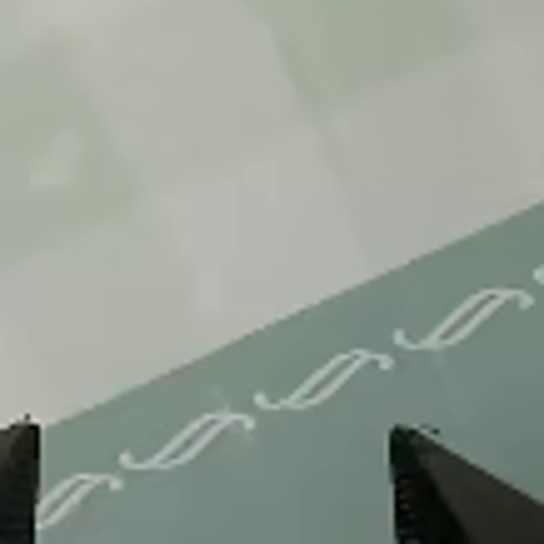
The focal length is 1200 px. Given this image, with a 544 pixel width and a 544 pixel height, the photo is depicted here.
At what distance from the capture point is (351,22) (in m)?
0.250

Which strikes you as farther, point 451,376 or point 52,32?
point 451,376

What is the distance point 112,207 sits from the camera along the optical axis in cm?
25.9

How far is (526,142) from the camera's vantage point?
0.864ft

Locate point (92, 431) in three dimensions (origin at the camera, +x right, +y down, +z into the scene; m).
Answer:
(-0.042, 0.037, 0.277)

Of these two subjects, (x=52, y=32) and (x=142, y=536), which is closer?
(x=52, y=32)

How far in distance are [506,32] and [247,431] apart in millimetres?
107

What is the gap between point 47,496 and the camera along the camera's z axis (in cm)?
28.1

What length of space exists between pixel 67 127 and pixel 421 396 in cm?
10.3

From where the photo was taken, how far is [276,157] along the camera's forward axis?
0.848 ft

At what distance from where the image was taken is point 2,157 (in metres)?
0.252

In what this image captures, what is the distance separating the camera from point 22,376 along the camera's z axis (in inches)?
10.64

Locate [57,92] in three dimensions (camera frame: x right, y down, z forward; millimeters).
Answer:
(-45, -37, 249)

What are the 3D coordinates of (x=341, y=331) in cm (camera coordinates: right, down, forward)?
(1.6, 1.4, 27.4)

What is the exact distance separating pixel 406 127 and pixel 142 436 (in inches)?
3.67

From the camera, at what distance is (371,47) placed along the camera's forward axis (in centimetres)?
25.2

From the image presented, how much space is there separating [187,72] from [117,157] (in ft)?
0.077

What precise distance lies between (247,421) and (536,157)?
0.291 ft

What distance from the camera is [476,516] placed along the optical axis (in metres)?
0.094
